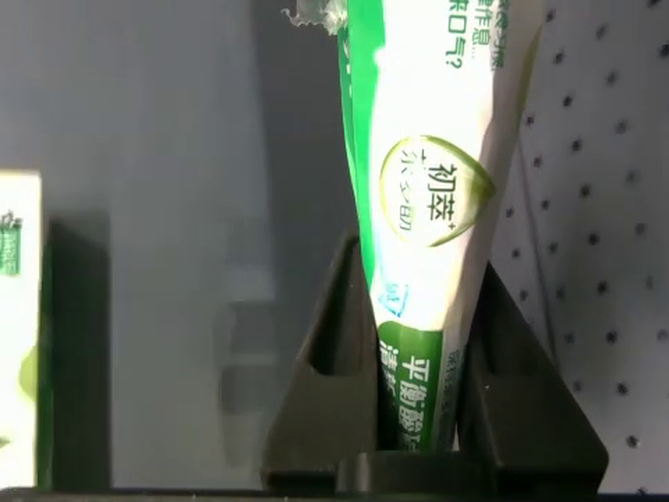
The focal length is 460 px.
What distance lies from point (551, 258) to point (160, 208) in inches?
8.45

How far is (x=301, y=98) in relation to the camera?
29.3cm

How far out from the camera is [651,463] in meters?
0.212

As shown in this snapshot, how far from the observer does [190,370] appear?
232 millimetres

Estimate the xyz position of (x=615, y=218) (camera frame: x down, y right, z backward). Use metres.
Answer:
(-0.017, 0.142, -0.218)

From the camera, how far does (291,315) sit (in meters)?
0.261

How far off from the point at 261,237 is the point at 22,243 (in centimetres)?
11.9

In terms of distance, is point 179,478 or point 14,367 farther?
point 179,478

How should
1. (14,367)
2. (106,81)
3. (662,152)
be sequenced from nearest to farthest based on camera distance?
(14,367)
(662,152)
(106,81)

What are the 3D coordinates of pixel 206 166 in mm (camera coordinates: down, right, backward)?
(-46, -69, -257)

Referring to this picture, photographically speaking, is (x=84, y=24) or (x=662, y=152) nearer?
(x=662, y=152)

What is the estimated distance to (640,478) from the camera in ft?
0.710

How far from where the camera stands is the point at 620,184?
214 millimetres

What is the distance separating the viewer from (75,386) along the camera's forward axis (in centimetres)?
21.1

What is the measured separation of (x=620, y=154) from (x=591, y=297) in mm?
76

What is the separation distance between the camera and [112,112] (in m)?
0.241

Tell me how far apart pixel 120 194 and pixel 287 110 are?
110 mm

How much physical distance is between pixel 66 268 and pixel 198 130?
9.7cm

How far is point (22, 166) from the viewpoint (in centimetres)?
21.9

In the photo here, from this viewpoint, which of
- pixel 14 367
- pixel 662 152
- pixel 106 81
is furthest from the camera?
pixel 106 81

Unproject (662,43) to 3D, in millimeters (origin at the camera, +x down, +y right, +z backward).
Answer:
(-93, 147, -190)

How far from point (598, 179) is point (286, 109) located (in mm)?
184

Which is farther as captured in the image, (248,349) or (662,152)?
(248,349)
